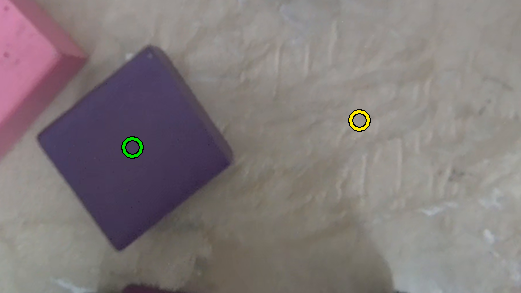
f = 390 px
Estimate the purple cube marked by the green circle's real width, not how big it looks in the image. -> Approx. 3.2 centimeters
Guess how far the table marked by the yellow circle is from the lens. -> Approx. 9.8 centimeters
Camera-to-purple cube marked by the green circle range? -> Approx. 8.4 centimeters
